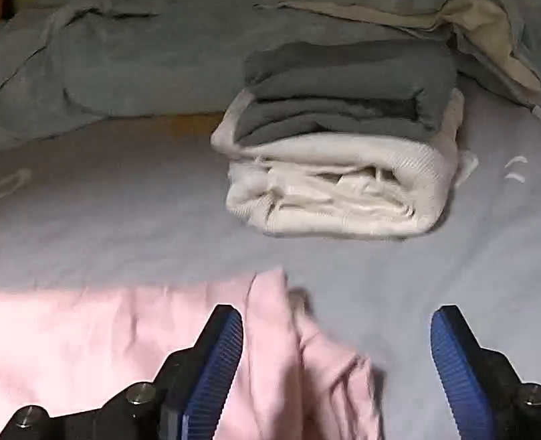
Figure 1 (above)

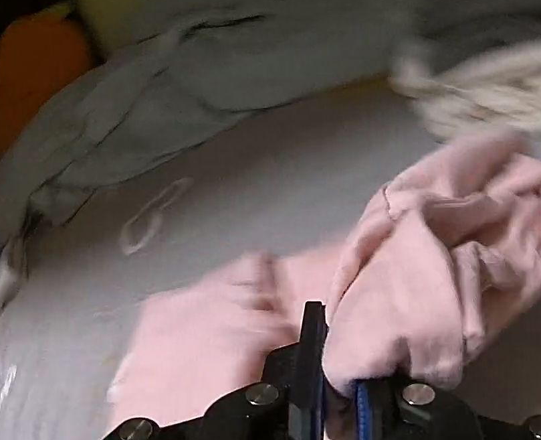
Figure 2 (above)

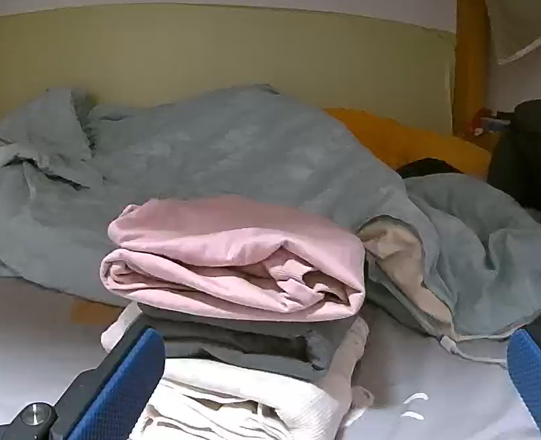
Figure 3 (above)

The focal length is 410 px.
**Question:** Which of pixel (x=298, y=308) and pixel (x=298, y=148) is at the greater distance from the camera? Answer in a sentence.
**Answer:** In this photo, of pixel (x=298, y=308) and pixel (x=298, y=148), the more distant one is pixel (x=298, y=148).

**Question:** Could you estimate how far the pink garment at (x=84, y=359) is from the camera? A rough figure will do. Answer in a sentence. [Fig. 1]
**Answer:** The z-distance from the camera to the pink garment at (x=84, y=359) is 22 cm.

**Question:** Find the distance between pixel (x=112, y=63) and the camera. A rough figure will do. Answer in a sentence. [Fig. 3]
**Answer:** Judging by eye, pixel (x=112, y=63) is 98 cm from the camera.

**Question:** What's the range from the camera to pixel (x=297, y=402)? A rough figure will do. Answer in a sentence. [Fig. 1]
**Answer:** In camera coordinates, pixel (x=297, y=402) has a depth of 14 cm.

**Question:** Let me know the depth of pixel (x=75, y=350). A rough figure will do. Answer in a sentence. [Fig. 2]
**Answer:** The camera's distance to pixel (x=75, y=350) comes out to 38 cm.

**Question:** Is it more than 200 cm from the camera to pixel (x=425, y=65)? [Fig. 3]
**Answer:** No

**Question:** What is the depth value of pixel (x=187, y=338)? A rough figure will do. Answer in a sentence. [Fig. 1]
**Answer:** The distance from the camera to pixel (x=187, y=338) is 19 cm.

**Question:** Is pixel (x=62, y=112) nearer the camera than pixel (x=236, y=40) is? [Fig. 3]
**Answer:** Yes

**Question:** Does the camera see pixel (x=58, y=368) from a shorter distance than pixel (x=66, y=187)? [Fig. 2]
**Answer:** Yes

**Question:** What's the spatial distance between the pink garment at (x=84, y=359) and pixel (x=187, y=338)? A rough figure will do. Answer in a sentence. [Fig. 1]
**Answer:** The straight-line distance between the pink garment at (x=84, y=359) and pixel (x=187, y=338) is 8 cm.

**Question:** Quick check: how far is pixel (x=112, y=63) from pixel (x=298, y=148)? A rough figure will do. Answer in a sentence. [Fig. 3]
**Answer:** The distance from pixel (x=112, y=63) to pixel (x=298, y=148) is 65 cm.

